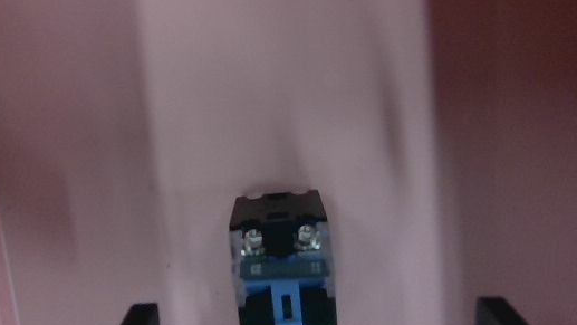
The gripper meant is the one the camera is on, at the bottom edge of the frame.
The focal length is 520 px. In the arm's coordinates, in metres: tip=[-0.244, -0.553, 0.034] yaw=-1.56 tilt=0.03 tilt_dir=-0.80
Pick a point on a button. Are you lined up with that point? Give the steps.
Button: pixel (279, 286)
Spot straight below the gripper: (314, 312)
Error right in the image: about -0.011 m
Error up in the image: about 0.011 m
Image right, in the arm's axes = (cos(yaw), sin(yaw)) = (cos(-1.56), sin(-1.56)) = (0.011, -1.000)
Image up, in the arm's axes = (-sin(yaw), cos(yaw)) = (1.000, 0.011)
Move = error right * image right + error up * image up = -0.011 * (0.011, -1.000) + 0.011 * (1.000, 0.011) = (0.011, 0.011) m
Goal = tip + move = (-0.244, -0.553) + (0.011, 0.011) = (-0.233, -0.542) m
Distance to move = sqrt(0.011^2 + 0.011^2) = 0.016 m
Lined up (within 0.02 m)? 0.016 < 0.02, so yes
